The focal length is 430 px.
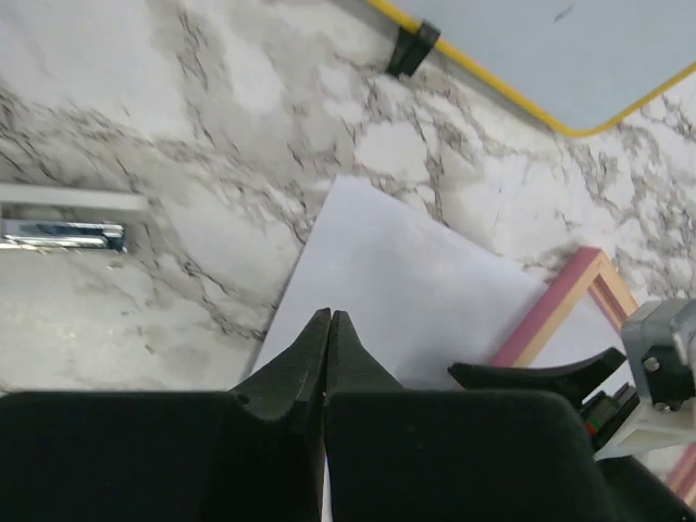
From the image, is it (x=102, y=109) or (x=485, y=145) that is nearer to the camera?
(x=102, y=109)

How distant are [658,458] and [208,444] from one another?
1.947 feet

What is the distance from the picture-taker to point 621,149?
37.4cm

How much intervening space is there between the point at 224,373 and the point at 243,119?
15.9 centimetres

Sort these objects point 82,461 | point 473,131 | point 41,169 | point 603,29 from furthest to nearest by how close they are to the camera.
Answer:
1. point 473,131
2. point 603,29
3. point 41,169
4. point 82,461

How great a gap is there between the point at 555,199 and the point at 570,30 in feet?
0.447

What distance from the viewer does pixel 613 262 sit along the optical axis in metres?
0.393

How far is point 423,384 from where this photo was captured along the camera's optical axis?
1.093ft

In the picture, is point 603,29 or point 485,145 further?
point 485,145

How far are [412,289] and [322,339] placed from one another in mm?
209

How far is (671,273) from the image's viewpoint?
427 millimetres

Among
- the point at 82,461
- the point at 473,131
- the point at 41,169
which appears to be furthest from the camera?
the point at 473,131

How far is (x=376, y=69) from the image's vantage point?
27.9cm

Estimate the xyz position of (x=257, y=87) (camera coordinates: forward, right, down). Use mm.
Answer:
(254, -57, -107)

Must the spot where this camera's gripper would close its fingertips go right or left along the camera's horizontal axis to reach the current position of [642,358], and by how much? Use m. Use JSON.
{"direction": "right", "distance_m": 0.136}

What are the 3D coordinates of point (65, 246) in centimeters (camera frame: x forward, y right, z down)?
(21.6, -14.7, -1.0)

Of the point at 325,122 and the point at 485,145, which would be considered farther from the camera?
the point at 485,145

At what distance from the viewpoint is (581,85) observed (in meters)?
0.289

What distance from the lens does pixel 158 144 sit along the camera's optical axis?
0.785 feet

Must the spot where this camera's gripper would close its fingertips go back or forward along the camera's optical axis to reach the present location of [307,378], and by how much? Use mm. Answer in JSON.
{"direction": "back", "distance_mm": 63}

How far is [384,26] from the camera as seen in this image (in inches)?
10.87

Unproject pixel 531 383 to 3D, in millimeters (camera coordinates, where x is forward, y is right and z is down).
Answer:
(285, 120, 79)

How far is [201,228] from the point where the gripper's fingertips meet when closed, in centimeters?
14.1

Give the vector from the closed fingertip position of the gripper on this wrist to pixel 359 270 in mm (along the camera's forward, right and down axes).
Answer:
(149, 12, -16)

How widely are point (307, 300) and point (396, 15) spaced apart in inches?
7.26

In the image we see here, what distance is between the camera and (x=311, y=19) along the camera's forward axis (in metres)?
0.259

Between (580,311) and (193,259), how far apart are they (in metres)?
0.333
